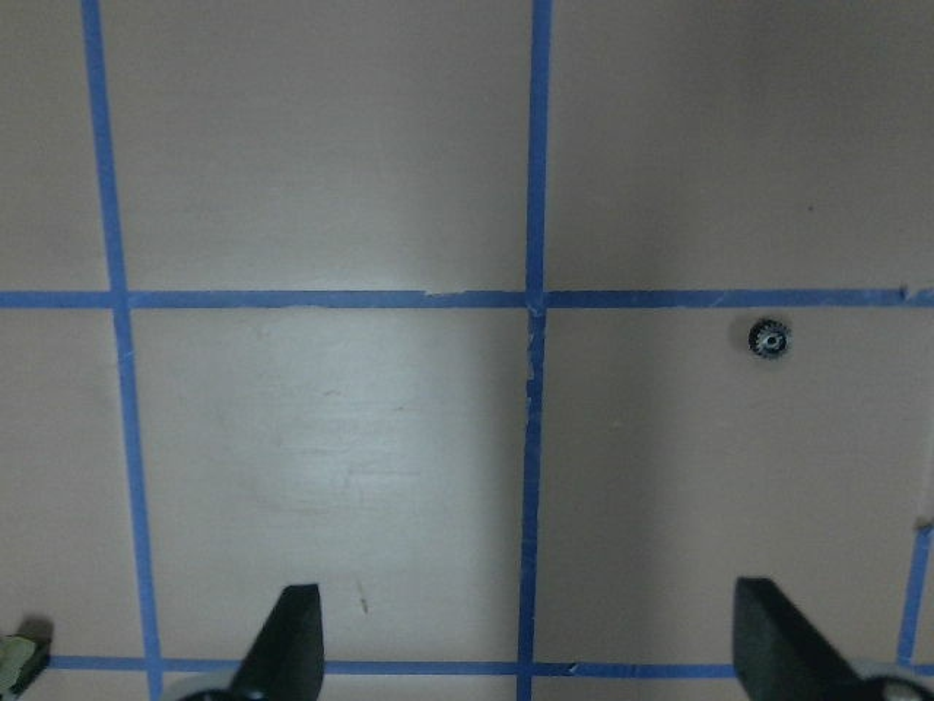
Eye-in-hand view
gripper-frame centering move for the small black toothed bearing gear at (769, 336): 155 mm to the right, then 41 mm up.
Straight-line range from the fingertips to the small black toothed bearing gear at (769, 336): 282 mm.
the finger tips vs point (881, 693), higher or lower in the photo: Higher.
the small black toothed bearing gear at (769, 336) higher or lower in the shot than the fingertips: Higher.
